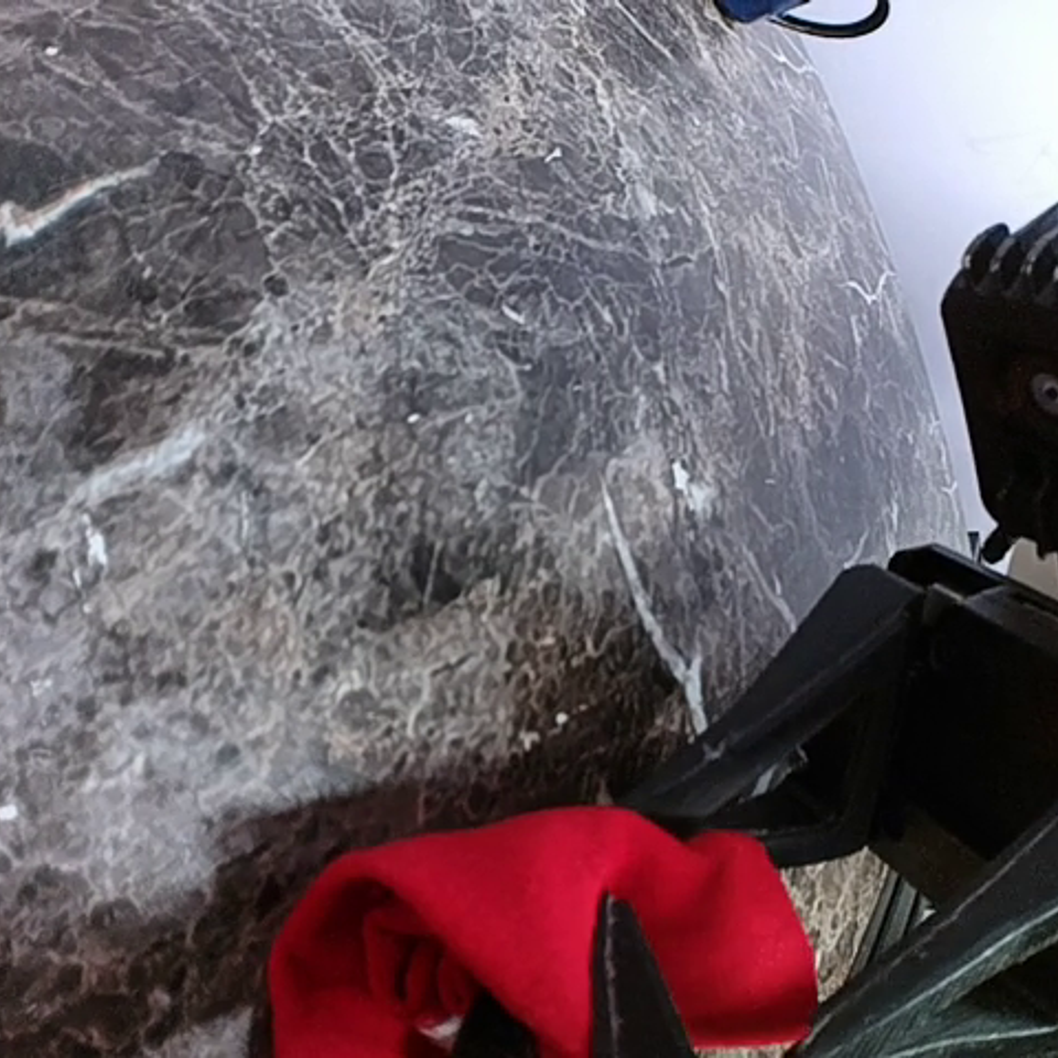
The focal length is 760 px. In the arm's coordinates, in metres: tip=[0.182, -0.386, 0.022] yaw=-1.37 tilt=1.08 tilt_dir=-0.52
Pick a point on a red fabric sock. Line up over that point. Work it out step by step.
Red fabric sock: at (347, 975)
Where the gripper would land: (484, 912)
Offset right in the picture ≈ -0.026 m
Offset up in the picture ≈ -0.005 m
Picture right, in the arm's axes = (cos(yaw), sin(yaw)) = (cos(-1.37), sin(-1.37)) = (0.199, -0.980)
Picture up, in the arm's axes = (-sin(yaw), cos(yaw)) = (0.980, 0.199)
Move = offset right × picture right + offset up × picture up = -0.026 × (0.199, -0.980) + (-0.005) × (0.980, 0.199) = (-0.010, 0.024) m
Goal = tip + move = (0.182, -0.386) + (-0.010, 0.024) = (0.172, -0.362) m
Distance to move = √((-0.010)² + 0.024²) = 0.026 m
Lined up before the move (within 0.02 m)? 0.026 ≥ 0.02, so no
